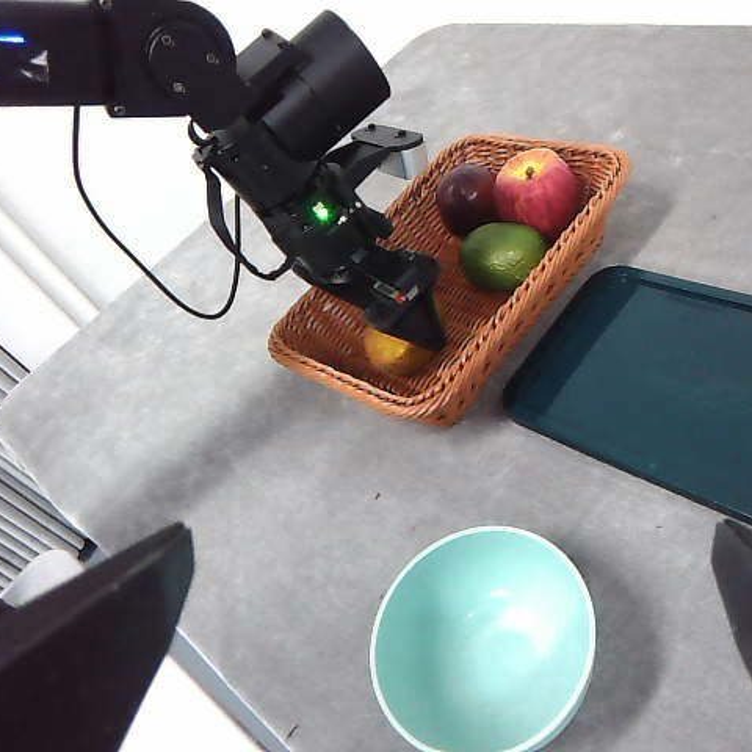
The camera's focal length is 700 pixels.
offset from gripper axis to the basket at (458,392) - right by 0.4 cm, down by 11.8 cm
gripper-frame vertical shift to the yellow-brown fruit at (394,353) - down by 10.6 cm
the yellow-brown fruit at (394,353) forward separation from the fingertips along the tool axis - 39.8 cm
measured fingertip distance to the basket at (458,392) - 36.8 cm
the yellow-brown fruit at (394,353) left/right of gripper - left
